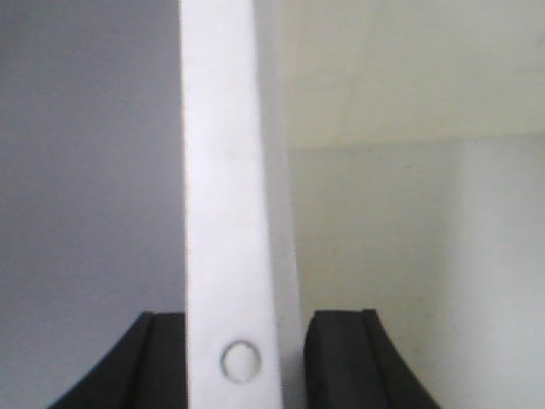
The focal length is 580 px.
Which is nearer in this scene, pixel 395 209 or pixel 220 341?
pixel 220 341

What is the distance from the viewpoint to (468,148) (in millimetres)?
332

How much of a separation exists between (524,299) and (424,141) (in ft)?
0.325

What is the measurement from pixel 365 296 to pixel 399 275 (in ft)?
0.071

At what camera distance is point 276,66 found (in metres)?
0.131

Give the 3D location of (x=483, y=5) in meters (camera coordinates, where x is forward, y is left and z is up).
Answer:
(0.231, -0.083, 0.078)

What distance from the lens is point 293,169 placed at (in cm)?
34.3

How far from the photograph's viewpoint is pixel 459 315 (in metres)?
0.306

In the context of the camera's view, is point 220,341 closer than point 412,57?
Yes

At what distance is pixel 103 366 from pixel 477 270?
0.851 feet

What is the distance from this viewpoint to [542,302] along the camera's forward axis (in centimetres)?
31.0

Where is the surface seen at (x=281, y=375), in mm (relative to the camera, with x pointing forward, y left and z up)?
(95, -1, -28)

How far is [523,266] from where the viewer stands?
316 mm

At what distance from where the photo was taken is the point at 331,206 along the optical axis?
1.078ft

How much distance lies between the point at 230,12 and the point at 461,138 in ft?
0.804

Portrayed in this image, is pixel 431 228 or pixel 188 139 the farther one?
pixel 431 228

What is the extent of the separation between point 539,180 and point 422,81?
0.342 ft

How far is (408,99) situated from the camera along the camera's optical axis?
28.8 cm

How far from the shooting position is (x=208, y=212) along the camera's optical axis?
0.337 feet

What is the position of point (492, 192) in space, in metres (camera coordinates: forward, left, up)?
(0.327, -0.122, 0.007)

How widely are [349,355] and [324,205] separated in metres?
0.233
